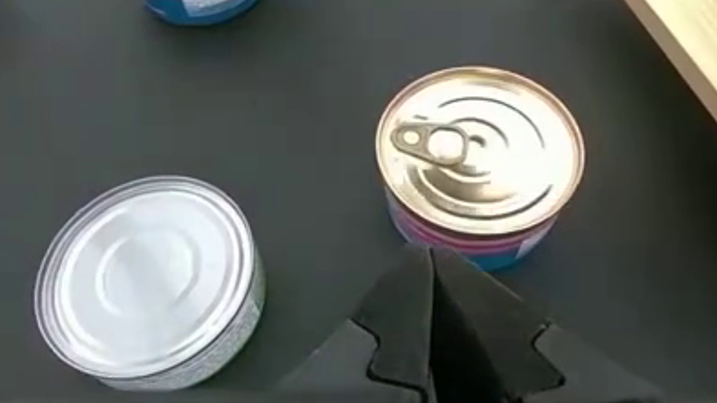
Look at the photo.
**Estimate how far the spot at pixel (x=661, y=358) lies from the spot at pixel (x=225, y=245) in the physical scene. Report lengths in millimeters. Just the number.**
181

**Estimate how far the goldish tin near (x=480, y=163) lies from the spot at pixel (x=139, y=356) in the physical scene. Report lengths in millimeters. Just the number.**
147

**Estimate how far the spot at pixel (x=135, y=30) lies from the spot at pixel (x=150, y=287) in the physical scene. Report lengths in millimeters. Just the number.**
191

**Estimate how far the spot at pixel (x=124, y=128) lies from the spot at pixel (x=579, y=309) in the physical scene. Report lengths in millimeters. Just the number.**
242

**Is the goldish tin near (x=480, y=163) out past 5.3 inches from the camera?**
yes

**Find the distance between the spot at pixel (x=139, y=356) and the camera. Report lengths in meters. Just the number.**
0.220

